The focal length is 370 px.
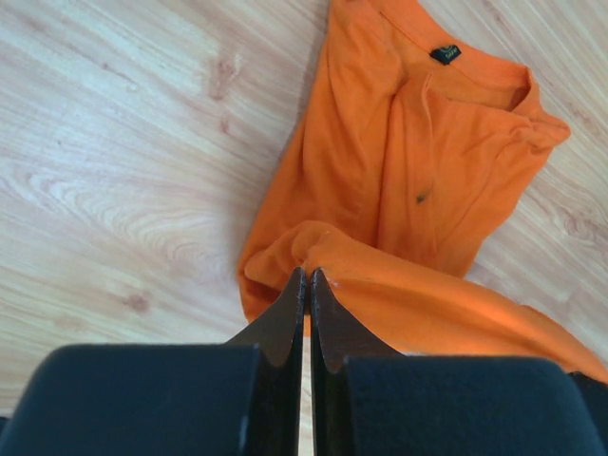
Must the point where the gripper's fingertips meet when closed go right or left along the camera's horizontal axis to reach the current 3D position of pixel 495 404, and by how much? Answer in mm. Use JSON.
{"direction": "right", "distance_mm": 16}

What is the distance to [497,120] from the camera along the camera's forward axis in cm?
29.2

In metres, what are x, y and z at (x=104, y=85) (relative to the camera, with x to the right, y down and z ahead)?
(-0.124, -0.087, 0.221)

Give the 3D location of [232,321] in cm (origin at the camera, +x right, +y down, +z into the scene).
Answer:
(-6.2, 7.3, 29.6)

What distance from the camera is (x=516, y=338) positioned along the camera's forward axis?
206mm

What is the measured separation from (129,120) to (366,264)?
0.17 meters

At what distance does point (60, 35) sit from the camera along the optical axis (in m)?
0.21

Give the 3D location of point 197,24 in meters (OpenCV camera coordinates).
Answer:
(-0.070, -0.127, 0.227)

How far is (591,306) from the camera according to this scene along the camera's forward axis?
0.44m

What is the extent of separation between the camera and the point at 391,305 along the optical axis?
17.7 centimetres

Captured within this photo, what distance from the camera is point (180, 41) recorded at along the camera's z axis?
227 mm

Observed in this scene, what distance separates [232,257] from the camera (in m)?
0.28

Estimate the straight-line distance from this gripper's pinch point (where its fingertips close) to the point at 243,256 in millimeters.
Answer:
131

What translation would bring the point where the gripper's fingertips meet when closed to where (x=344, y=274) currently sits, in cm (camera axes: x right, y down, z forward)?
(1.6, -0.2, 0.9)

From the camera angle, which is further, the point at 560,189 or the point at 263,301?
the point at 560,189

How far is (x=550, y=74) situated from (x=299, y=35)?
0.23m

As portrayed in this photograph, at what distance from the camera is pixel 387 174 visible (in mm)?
282

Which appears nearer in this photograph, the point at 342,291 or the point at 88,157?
the point at 342,291

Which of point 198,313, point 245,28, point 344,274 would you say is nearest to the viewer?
point 344,274

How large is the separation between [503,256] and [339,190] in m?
0.20

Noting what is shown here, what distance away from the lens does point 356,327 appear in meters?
0.09

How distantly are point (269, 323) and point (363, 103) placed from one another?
0.20 metres

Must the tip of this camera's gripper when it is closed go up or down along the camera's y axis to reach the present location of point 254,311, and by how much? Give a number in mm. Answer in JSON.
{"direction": "down", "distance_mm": 38}

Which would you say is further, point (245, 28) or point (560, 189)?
point (560, 189)

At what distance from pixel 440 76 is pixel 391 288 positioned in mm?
182

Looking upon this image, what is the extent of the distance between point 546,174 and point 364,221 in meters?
0.20

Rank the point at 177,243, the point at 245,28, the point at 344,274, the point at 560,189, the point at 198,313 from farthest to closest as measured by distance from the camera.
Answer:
the point at 560,189 → the point at 198,313 → the point at 177,243 → the point at 245,28 → the point at 344,274
